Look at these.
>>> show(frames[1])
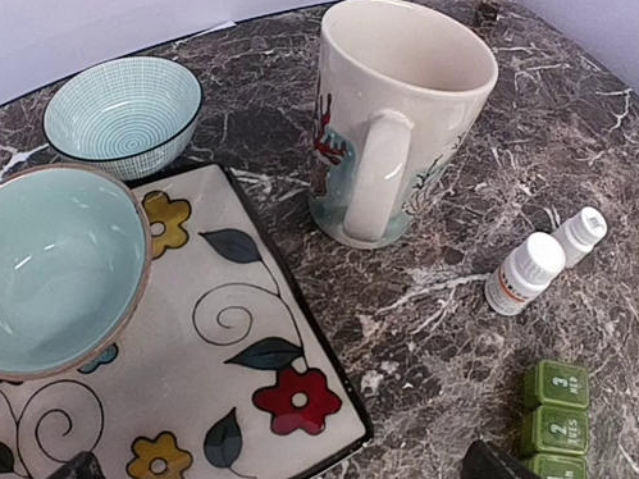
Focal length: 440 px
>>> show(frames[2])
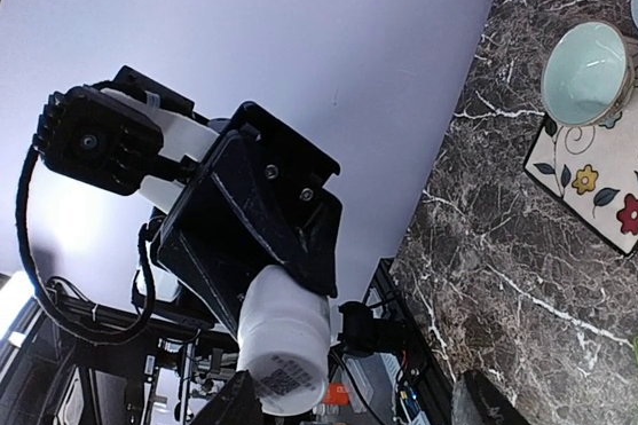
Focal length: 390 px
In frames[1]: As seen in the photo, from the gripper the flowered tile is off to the left.
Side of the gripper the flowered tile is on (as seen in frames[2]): right
